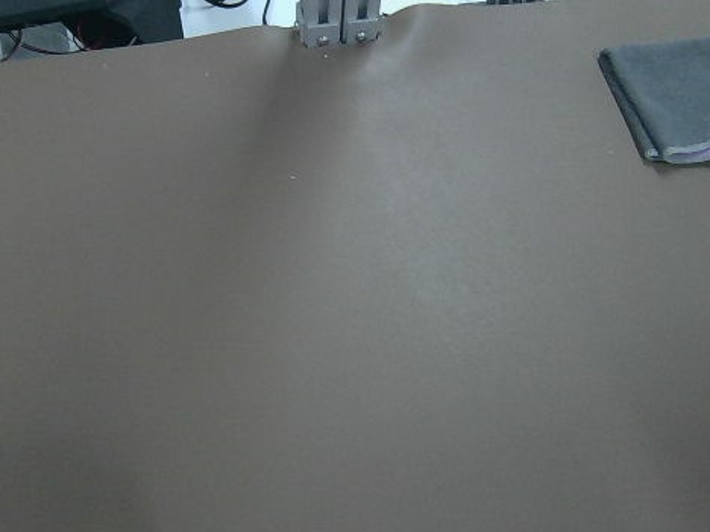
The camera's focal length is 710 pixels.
### Which is closer to the camera if you compare the spot at (210, 0) and the spot at (601, 12)?
spot at (601, 12)

### Measure the spot at (601, 12) to the spot at (352, 305), straight line. Use millimetres. Just the number.
374

### For this image, determine the depth of the spot at (475, 293). Use millimetres. Just the number.
490

### the depth at the spot at (226, 329) in millimetres? Just the number.
464

### Tell me how far into the scene the spot at (513, 334) sits, measured from the camera. Use millimetres. Just the number.
477

### Tell me how far into the scene the spot at (586, 267) sits, measured from the camera. Use millimetres. Just the number.
506

